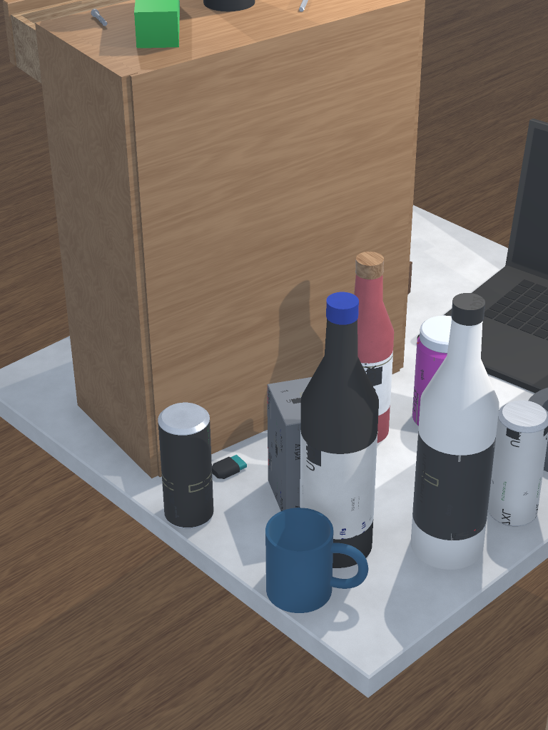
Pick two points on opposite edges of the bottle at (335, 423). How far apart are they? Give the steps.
Physical span ≈ 7.5 cm
Endpoints: (301, 422), (378, 426)
Apparent span = √((378 - 301)² + (426 - 422)²) = 77 px
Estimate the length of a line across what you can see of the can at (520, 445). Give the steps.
Physical span ≈ 13.9 cm
Endpoints: (512, 526), (525, 400)
Apparent span = √((525 - 512)² + (526 - 400)²) = 127 px
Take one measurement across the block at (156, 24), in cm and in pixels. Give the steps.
Physical span ≈ 4.2 cm
Endpoints: (135, 24), (179, 24)
Apparent span = 179 - 135 = 44 px
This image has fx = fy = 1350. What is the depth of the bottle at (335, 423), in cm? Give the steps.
Distance = focal length × physical span / apparent span = 1350 × 7.5 / 77 = 131.5 cm
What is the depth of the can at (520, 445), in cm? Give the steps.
Distance = focal length × physical span / apparent span = 1350 × 13.9 / 127 = 147.8 cm
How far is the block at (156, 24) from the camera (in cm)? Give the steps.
Distance = focal length × physical span / apparent span = 1350 × 4.2 / 44 = 128.9 cm
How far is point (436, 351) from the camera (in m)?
1.51
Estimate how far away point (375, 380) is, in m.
1.51
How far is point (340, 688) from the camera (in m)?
2.33
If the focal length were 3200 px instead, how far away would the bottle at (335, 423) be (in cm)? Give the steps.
Distance = focal length × physical span / apparent span = 3200 × 7.5 / 77 = 311.7 cm
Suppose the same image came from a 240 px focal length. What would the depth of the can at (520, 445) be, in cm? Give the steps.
Distance = focal length × physical span / apparent span = 240 × 13.9 / 127 = 26.3 cm
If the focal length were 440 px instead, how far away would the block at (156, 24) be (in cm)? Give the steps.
Distance = focal length × physical span / apparent span = 440 × 4.2 / 44 = 42.0 cm
